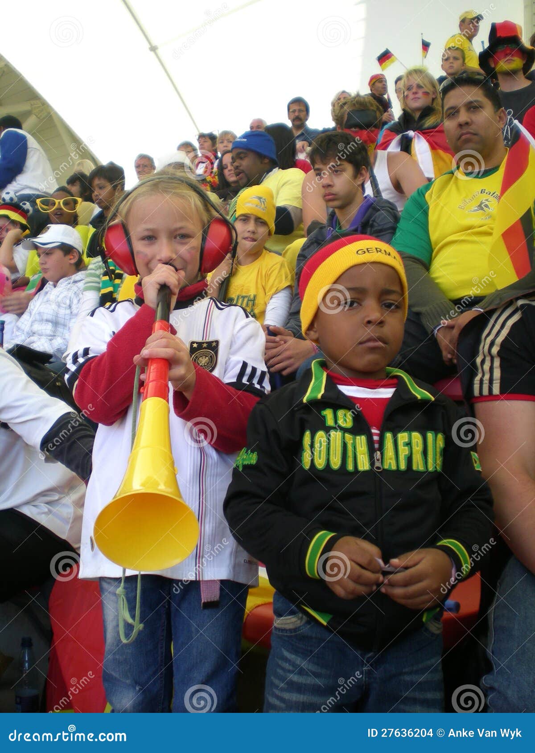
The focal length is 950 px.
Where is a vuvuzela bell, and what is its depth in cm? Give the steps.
Position in the image: (150, 491)
Edges: (143, 570), (161, 321)
Apparent size = √((161 − 143)² + (570 − 321)²) = 250 px
Actual size ≈ 31.2 cm
Depth = focal length × actual size / apparent size = 950 × 31.2 / 250 = 118.6 cm
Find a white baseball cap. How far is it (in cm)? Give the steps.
Position in the image: (55, 238)
Edges: (22, 242), (80, 236)
Apparent size = √((80 − 22)² + (242 − 236)²) = 58 px
Actual size ≈ 18.2 cm
Depth = focal length × actual size / apparent size = 950 × 18.2 / 58 = 298.1 cm
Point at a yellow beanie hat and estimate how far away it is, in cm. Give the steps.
Position in the image: (338, 265)
Edges: (299, 291), (391, 246)
Apparent size = √((391 − 299)² + (291 − 246)²) = 102 px
Actual size ≈ 15.7 cm
Depth = focal length × actual size / apparent size = 950 × 15.7 / 102 = 146.2 cm
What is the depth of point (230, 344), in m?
1.531
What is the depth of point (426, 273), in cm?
187.0
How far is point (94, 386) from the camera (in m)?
1.397
